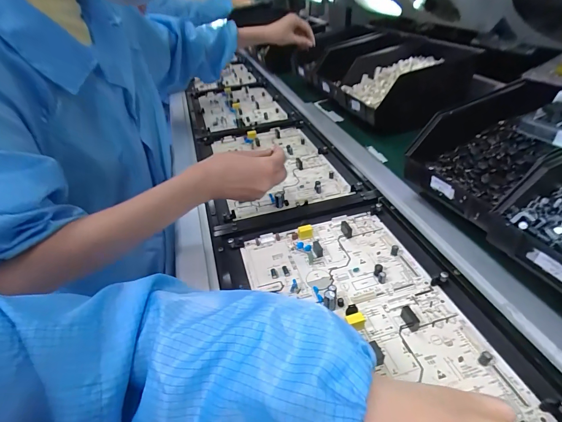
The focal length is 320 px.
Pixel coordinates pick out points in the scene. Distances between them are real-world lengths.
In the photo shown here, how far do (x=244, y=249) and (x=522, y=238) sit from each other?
31.0 centimetres

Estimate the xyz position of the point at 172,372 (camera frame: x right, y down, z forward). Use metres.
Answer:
(-0.073, 0.109, 0.215)

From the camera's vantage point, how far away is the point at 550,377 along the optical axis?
271mm

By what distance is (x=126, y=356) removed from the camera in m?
0.238

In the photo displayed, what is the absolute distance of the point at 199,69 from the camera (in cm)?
80.4

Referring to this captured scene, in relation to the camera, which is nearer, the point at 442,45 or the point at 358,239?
the point at 358,239

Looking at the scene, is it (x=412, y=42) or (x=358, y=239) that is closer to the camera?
(x=358, y=239)

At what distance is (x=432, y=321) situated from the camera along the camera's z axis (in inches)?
12.84

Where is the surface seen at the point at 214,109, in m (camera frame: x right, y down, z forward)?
(-0.172, -0.265, 0.831)

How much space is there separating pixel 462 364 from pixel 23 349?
35.1 cm

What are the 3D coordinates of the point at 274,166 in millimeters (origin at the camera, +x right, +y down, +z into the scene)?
(-8, -61, 437)

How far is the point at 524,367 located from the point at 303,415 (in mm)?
238

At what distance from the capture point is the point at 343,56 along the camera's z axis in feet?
2.593

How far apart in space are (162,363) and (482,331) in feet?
0.977

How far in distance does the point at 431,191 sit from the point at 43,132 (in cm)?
49.9

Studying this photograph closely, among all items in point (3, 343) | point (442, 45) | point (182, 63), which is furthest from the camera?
point (182, 63)

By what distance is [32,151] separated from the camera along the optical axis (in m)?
0.354

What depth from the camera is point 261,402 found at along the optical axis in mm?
179

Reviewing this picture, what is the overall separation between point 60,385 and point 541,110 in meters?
0.512

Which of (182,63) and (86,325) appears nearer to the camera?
(86,325)

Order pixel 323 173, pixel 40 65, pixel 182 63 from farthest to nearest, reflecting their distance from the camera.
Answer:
1. pixel 182 63
2. pixel 323 173
3. pixel 40 65

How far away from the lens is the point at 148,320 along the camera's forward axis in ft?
0.831

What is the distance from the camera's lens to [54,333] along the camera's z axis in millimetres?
221
